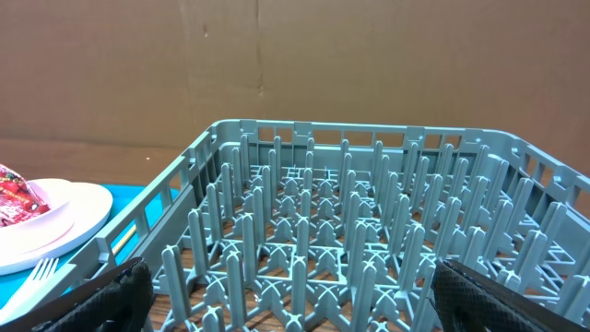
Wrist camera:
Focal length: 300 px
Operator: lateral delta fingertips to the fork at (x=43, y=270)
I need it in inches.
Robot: left 10.6
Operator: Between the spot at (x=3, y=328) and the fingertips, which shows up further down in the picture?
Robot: the spot at (x=3, y=328)
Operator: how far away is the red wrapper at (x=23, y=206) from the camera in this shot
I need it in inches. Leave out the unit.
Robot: 14.6
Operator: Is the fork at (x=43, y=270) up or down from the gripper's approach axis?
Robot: down
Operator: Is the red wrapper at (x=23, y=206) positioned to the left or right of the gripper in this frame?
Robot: left
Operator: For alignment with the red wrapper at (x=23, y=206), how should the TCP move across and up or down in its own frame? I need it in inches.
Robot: left 13.4, down 5.1
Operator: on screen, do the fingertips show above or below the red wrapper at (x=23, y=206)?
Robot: below
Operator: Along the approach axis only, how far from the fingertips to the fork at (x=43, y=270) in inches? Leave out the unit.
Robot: 6.7
